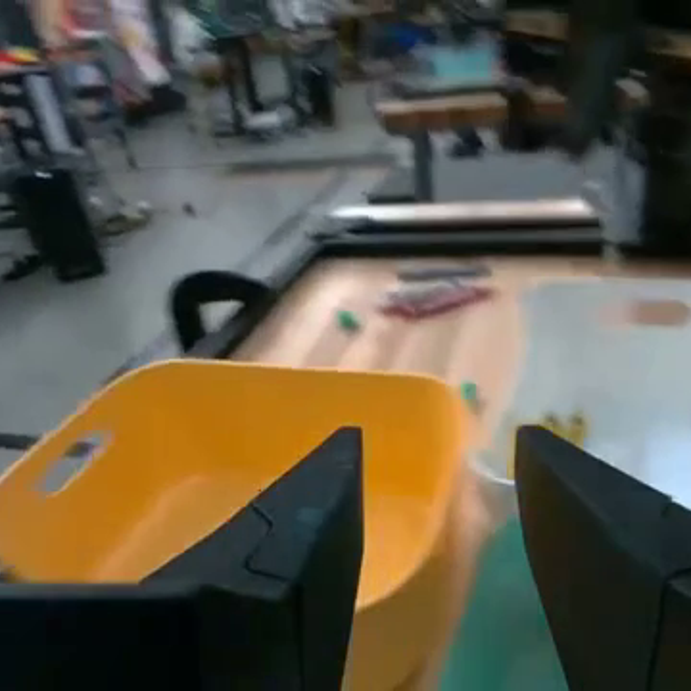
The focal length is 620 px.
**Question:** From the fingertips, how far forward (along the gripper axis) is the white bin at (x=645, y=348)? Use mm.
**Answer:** Looks like 270 mm.

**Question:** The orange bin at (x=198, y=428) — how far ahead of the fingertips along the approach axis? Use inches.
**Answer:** Approximately 9 in.

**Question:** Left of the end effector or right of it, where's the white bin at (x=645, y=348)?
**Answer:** From what I can see, right.

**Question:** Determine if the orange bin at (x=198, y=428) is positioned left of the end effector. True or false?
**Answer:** true

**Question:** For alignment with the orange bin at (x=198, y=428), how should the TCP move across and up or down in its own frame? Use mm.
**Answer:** It's 125 mm left and 116 mm down.

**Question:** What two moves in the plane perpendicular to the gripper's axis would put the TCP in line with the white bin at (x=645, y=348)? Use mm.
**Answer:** It's 150 mm right and 76 mm down.

